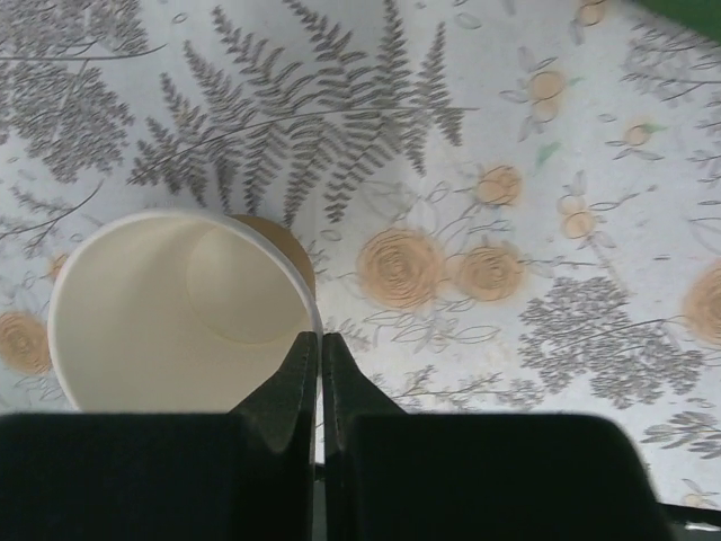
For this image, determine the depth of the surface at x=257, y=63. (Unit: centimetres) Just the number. 20.9
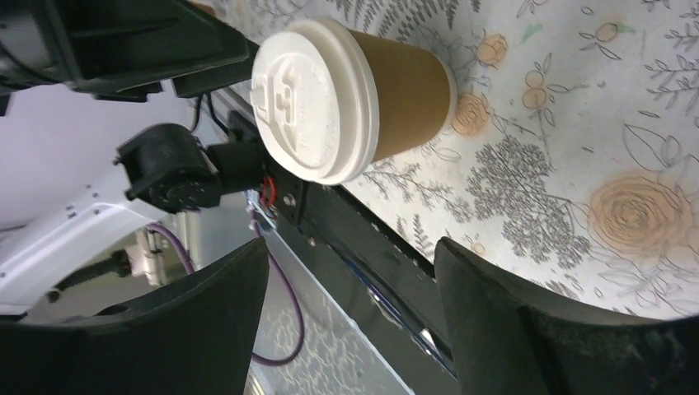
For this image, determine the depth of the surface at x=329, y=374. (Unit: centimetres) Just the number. 44.6
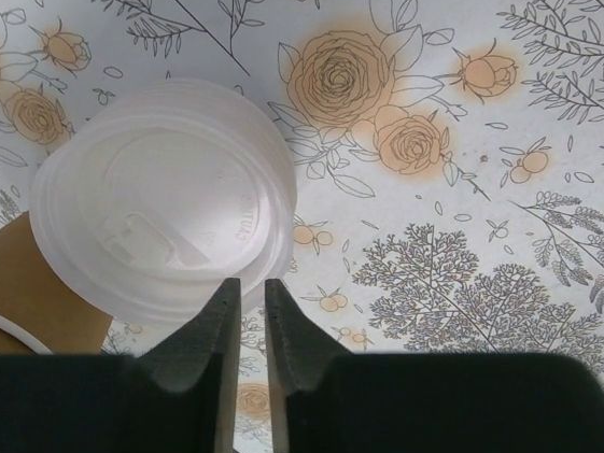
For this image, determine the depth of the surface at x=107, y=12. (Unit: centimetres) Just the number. 17.9
